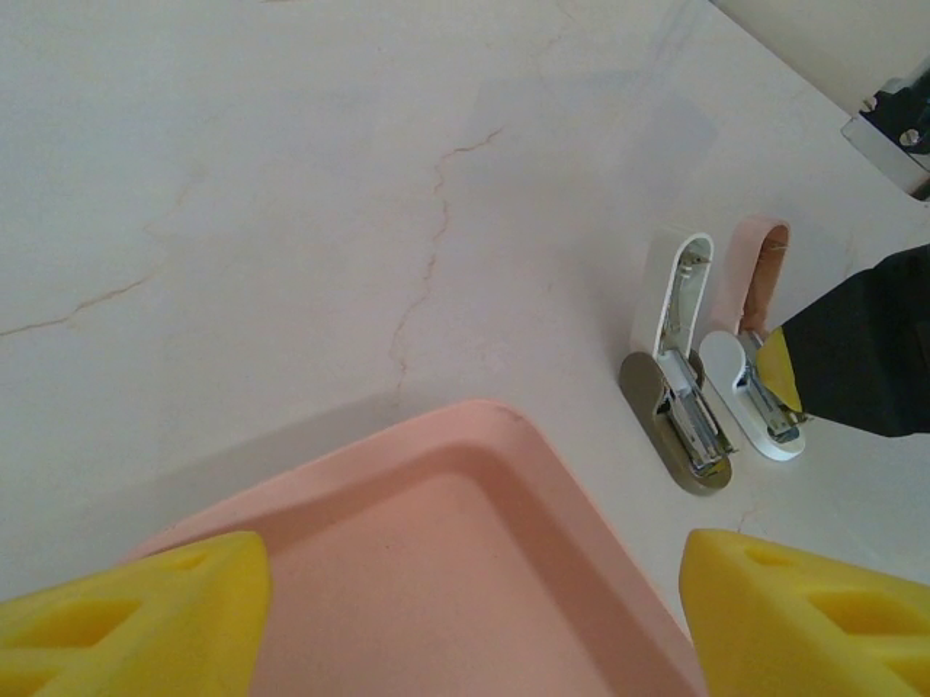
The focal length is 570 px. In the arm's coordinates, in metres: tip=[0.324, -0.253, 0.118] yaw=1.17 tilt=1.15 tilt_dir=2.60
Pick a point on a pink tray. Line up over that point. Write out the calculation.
Pink tray: pixel (446, 562)
Going straight down, the gripper lands at: (374, 669)
Error right in the image ~ 0.022 m
Error up in the image ~ 0.033 m
Image right, in the arm's axes = (cos(yaw), sin(yaw)) = (cos(1.17), sin(1.17)) = (0.390, 0.921)
Image up, in the arm's axes = (-sin(yaw), cos(yaw)) = (-0.921, 0.390)
Move = error right * image right + error up * image up = 0.022 * (0.390, 0.921) + 0.033 * (-0.921, 0.390) = (-0.022, 0.033) m
New position = tip + move = (0.324, -0.253) + (-0.022, 0.033) = (0.302, -0.220) m
Length of the move = sqrt((-0.022)**2 + 0.033**2) = 0.040 m
Lined up before the move (within 0.02 m)? 0.040 >= 0.02, so no
